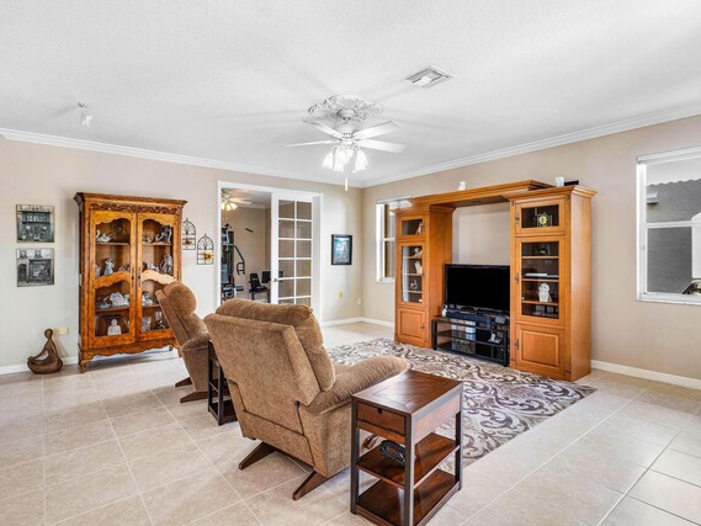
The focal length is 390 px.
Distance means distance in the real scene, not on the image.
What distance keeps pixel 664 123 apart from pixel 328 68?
11.4ft

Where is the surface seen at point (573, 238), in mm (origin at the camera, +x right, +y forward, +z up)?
(2320, 4101, 258)

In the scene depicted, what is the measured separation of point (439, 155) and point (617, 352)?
10.5ft

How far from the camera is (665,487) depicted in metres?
2.25

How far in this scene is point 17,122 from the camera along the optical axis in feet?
13.0

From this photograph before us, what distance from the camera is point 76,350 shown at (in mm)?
4692

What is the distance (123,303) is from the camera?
4623 millimetres

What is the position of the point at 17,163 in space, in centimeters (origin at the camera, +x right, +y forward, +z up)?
(-376, 431, 113)

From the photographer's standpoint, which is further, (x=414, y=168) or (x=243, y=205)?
(x=243, y=205)

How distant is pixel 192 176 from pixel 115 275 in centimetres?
177

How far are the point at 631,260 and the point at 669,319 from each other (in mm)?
670

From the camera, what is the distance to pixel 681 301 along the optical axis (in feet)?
12.8

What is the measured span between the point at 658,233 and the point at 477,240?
2024 mm

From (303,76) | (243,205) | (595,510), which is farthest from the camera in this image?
(243,205)

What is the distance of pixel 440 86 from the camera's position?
10.6 ft

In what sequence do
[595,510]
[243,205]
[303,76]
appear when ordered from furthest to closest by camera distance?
[243,205]
[303,76]
[595,510]

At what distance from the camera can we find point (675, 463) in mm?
2492

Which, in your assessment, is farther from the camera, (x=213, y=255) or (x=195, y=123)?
(x=213, y=255)

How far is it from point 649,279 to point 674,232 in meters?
0.53

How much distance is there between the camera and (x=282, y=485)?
2227mm

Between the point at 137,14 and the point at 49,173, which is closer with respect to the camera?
the point at 137,14

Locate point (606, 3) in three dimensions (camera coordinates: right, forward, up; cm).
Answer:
(142, 219, 144)

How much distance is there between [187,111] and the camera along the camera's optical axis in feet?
12.2
